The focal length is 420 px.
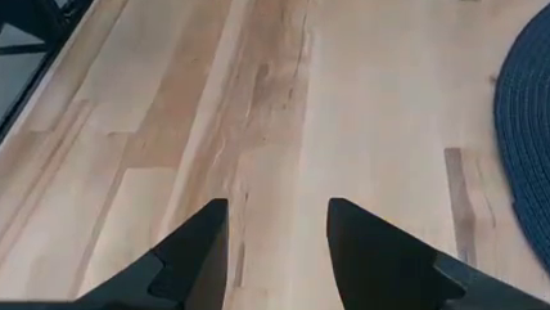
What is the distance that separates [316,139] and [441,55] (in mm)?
118

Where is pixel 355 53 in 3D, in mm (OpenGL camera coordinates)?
(64, 82, -340)

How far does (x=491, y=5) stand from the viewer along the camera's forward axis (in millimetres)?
345

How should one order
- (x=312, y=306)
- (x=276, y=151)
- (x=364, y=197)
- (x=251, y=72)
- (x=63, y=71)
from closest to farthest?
(x=312, y=306)
(x=364, y=197)
(x=276, y=151)
(x=251, y=72)
(x=63, y=71)

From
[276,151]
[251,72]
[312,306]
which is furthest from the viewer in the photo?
[251,72]

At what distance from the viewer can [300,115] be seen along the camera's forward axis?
311 mm

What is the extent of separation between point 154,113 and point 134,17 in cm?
16.0

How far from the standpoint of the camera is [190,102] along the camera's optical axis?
0.340 meters

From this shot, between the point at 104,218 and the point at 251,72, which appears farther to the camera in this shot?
the point at 251,72

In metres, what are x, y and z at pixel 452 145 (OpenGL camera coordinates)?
(0.111, 0.006, -0.273)

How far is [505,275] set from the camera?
0.221 meters

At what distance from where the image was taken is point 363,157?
27.9 cm

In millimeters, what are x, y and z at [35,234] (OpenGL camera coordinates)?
(-172, -57, -286)

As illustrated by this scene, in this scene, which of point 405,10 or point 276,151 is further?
point 405,10

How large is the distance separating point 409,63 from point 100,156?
0.816ft

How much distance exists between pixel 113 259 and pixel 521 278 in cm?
23.0

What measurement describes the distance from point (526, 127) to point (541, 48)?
3.01 inches

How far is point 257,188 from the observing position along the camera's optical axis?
278 mm

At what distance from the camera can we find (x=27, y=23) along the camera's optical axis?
189.8 centimetres

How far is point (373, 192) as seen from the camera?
0.263 metres

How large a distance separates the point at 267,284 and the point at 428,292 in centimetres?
18.4

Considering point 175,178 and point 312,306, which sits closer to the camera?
point 312,306

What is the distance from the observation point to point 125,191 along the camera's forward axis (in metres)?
0.296
